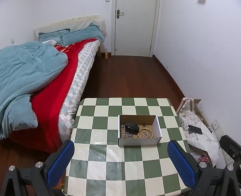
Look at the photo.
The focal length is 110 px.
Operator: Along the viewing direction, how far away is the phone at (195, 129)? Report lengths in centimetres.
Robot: The camera is 79.0 centimetres from the phone at (195, 129).
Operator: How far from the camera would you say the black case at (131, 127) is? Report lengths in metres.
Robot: That's 0.476 metres.
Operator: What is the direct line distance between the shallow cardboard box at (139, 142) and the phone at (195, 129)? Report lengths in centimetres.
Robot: Best guess: 66.9 centimetres.
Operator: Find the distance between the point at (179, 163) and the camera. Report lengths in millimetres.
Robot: Its depth is about 77 millimetres.
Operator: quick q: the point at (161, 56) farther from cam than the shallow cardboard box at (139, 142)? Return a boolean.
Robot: True
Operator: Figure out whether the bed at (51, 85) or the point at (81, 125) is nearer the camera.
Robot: It looks like the point at (81, 125) is nearer.
